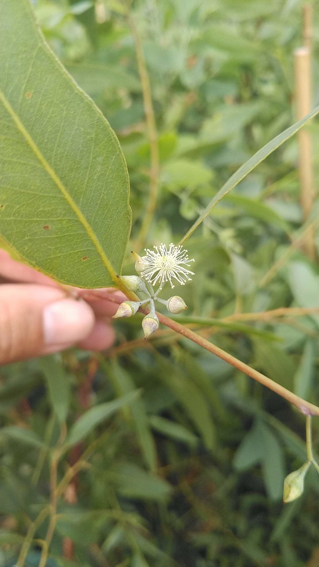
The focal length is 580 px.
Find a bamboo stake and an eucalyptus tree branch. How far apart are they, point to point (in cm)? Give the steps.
Bamboo stake: at (305, 136), depth ≈ 47.0 cm
Eucalyptus tree branch: at (150, 132), depth ≈ 41.5 cm
Offset across the image ≈ 12.6 cm
Depth offset = 47.0 - 41.5 = 5.5 cm
Distance = sqrt(offset across the image^2 + depth offset^2) = sqrt(12.6^2 + 5.5^2) = 13.7 cm
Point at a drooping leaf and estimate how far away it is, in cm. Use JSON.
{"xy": [136, 415], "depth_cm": 43.4}
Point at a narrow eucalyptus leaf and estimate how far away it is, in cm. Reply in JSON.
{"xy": [96, 417], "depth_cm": 40.4}
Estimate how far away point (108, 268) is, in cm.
25.3
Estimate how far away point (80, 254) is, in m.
0.25
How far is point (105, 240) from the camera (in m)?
0.25
